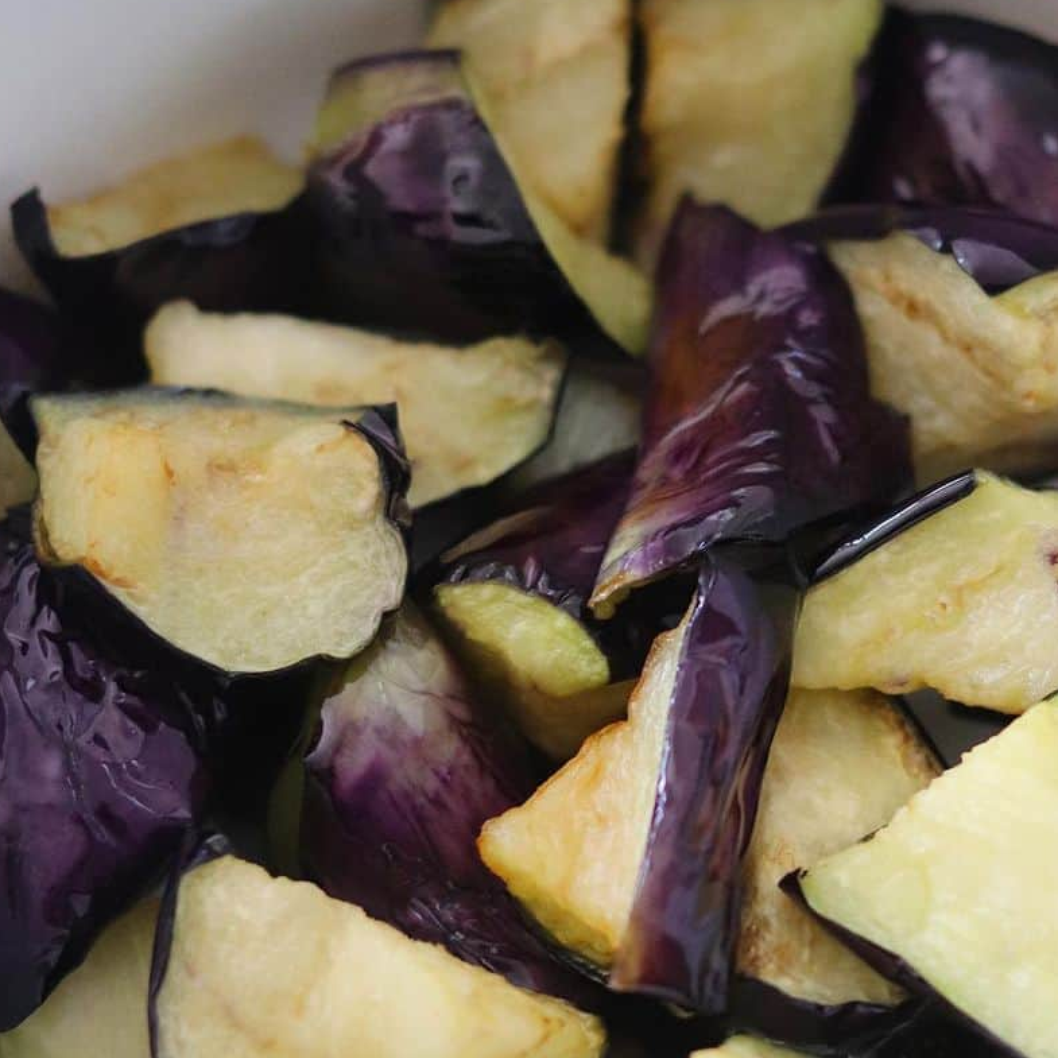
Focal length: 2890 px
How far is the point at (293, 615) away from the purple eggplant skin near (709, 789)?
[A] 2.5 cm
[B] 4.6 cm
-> [B] 4.6 cm
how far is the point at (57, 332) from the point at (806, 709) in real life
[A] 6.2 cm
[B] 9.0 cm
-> [B] 9.0 cm
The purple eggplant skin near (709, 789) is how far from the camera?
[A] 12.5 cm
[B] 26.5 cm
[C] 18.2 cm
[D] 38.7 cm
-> [B] 26.5 cm
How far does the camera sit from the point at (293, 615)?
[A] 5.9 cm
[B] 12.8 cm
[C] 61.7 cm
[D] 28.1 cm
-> [D] 28.1 cm
